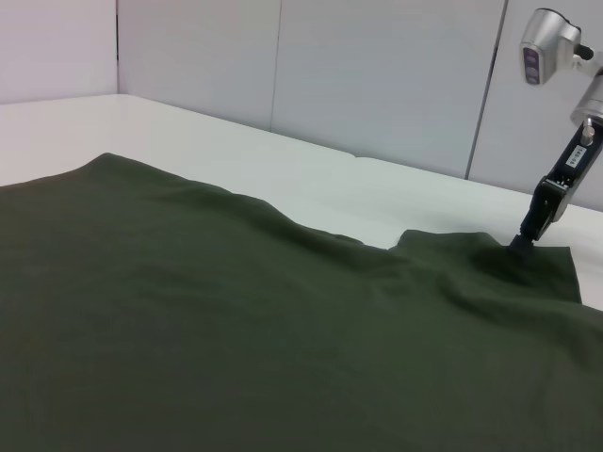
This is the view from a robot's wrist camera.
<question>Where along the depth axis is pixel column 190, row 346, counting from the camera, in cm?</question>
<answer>40.4 cm.</answer>
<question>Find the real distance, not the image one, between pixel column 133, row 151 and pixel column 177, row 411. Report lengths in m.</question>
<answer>roughly 0.592 m</answer>
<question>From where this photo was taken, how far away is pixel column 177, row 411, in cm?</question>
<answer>Somewhere near 34.0 cm.</answer>
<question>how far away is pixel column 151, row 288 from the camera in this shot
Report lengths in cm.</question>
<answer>Around 47.3 cm.</answer>
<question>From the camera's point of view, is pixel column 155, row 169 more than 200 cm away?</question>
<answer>No.</answer>
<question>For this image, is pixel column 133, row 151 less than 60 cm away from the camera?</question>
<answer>No.</answer>
